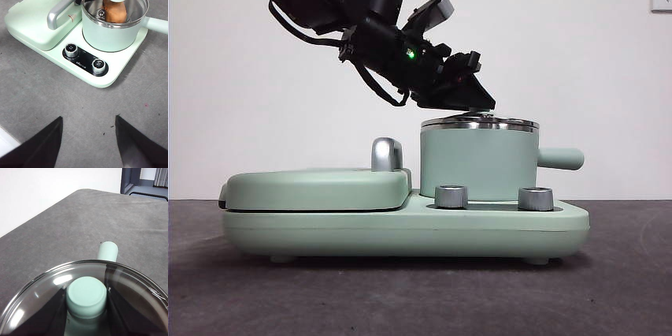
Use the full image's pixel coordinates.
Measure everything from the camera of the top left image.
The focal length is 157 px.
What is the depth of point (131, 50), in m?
0.423
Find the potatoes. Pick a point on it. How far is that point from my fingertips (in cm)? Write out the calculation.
Where the fingertips would meet: at (89, 121), depth ≈ 12.3 cm
Potatoes: at (114, 11), depth ≈ 36.8 cm
Ahead = object depth - fingertip depth = 36.8 - 12.3 = 24.5 cm
Right of the fingertips ≈ 6.0 cm
Down from the fingertips ≈ -19.6 cm
Straight-line distance = √(ahead² + right² + down²) = √(24.5² + 6.0² + (-19.6)²) = 31.9 cm
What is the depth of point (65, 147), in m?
0.368
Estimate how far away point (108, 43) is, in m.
0.388
